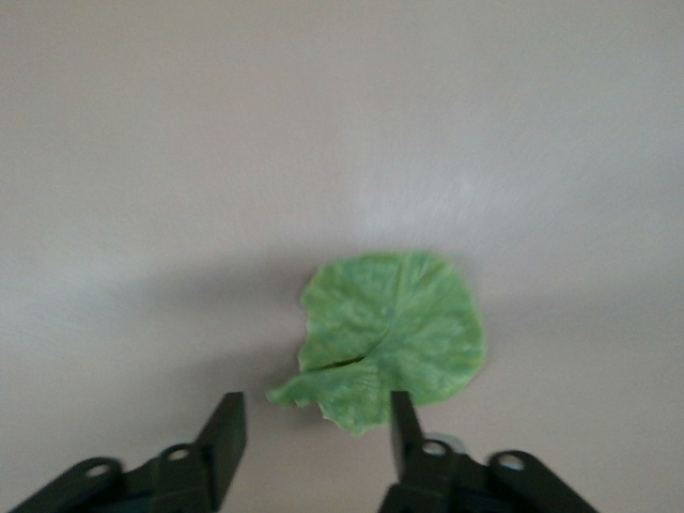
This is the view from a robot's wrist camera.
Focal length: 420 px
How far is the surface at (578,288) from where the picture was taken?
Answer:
10.4 in
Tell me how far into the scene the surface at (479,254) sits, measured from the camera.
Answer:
10.5 in
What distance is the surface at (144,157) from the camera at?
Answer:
10.8 in
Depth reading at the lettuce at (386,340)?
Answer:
10.5 in
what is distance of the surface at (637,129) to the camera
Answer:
10.2 in
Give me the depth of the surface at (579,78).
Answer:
10.2 in
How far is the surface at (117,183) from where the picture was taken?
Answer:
10.8 in
